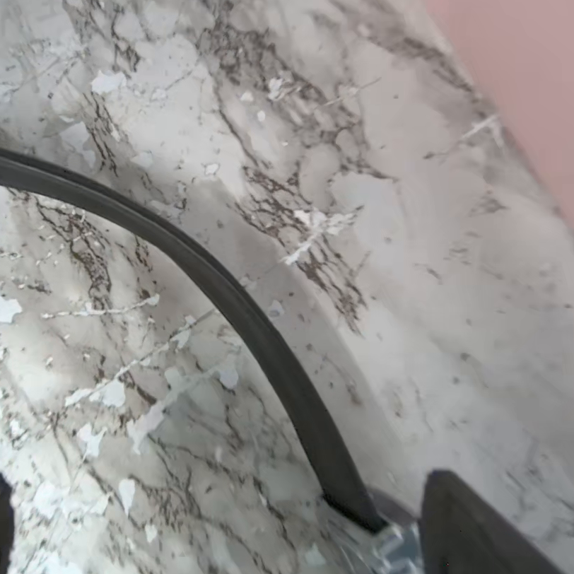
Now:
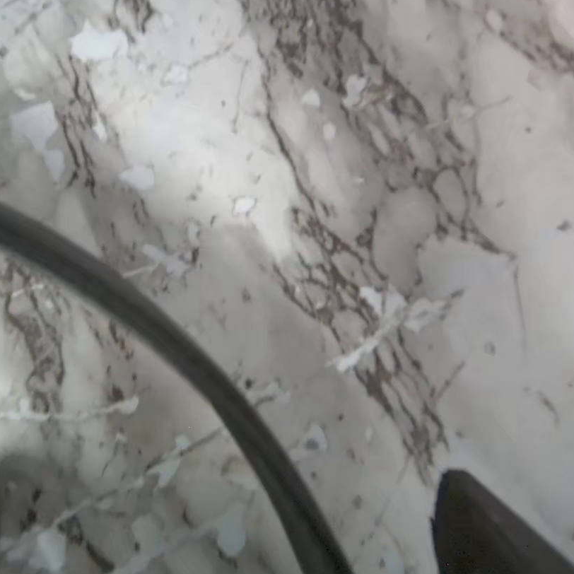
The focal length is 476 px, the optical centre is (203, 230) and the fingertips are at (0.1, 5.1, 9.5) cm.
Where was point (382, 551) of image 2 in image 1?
[330, 377]
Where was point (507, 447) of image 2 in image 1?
[408, 303]
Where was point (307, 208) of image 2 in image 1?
[253, 165]
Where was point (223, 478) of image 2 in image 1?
[219, 339]
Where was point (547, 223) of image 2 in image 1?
[417, 155]
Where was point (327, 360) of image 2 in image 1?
[278, 259]
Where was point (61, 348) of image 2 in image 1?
[107, 269]
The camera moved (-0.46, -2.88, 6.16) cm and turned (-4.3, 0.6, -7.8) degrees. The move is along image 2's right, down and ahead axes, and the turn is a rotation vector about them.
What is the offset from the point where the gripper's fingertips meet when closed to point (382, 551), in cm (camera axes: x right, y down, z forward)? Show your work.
Match in image 1: (330, 377)
Lens distortion: small
Without the rotation = (330, 377) rotated by (4.3, -0.6, 7.8) degrees = (304, 353)
Parallax in y = 353 - 551 = -198 px
Pixels from centre = 353 - 230 = 123 px
Depth = (focal length * move down - pixels from centre * move ahead) / parallax = (476 * (-2.88) - 123 * 6.16) / (-198) = (-1370.88 - 757.68) / (-198) = -2128.56 / (-198) = 10.8 cm
Right of the camera ≈ 4.1 cm
Down from the camera ≈ 6.8 cm
From the fingertips = (right, down, depth) - fingertips = (4.1, 6.8, 10.8) - (0.1, 5.1, 9.5) = (4.0, 1.7, 1.3) cm
Would the fingertips close on that exact spot? no
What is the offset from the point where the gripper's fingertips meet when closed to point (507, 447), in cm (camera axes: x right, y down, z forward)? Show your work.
Match in image 1: (408, 303)
Lens distortion: small
Without the rotation = (408, 303) rotated by (4.3, -0.6, 7.8) degrees = (391, 293)
Parallax in y = 293 - 447 = -154 px
Pixels from centre = 293 - 230 = 63 px
Depth = (focal length * move down - pixels from centre * move ahead) / parallax = (476 * (-2.88) - 63 * 6.16) / (-154) = (-1370.88 - 388.08) / (-154) = -1758.96 / (-154) = 11.4 cm
Right of the camera ≈ 7.3 cm
Down from the camera ≈ 4.9 cm
From the fingertips = (right, down, depth) - fingertips = (7.3, 4.9, 11.4) - (0.1, 5.1, 9.5) = (7.2, -0.2, 1.9) cm
Would the fingertips close on that exact spot? no
